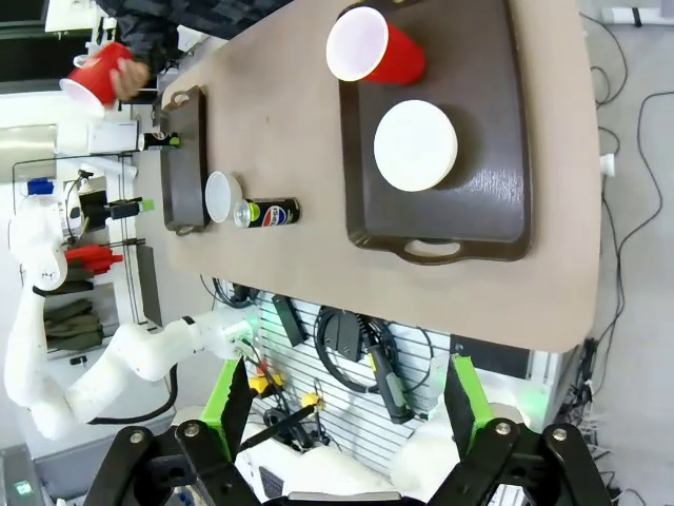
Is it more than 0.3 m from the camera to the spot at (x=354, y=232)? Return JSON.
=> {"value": true}
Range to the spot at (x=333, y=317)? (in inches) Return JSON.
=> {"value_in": 34.6}
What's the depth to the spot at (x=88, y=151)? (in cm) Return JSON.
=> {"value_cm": 353.0}
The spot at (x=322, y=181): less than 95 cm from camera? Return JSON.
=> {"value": true}
